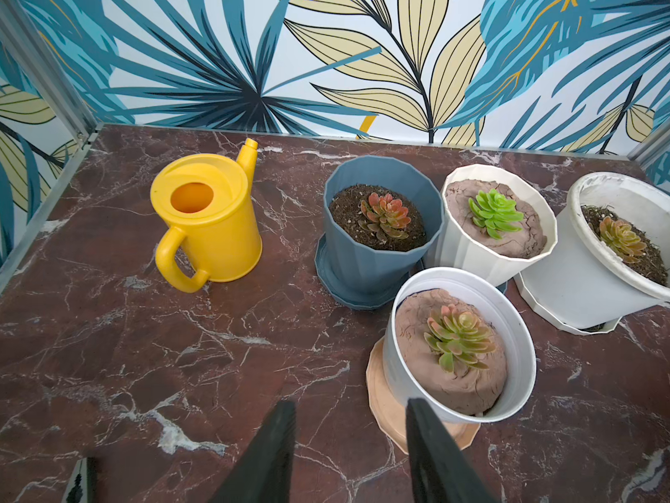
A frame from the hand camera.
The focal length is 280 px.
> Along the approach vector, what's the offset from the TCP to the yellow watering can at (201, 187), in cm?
Approx. 24.0 centimetres
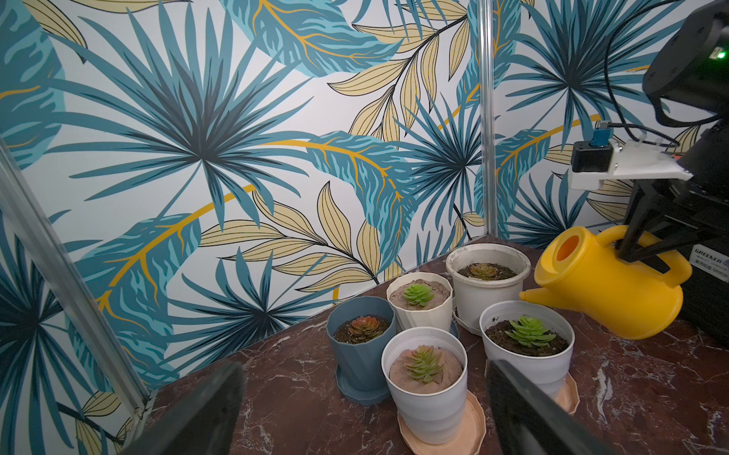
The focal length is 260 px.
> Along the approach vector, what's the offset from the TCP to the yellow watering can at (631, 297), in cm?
Approx. 17.9 centimetres
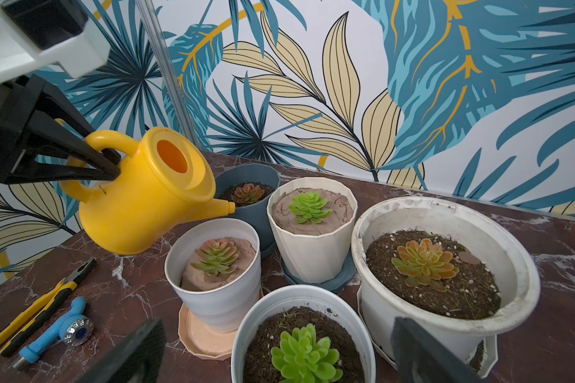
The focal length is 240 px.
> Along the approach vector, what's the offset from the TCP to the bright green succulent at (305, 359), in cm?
Approx. 6.8 centimetres
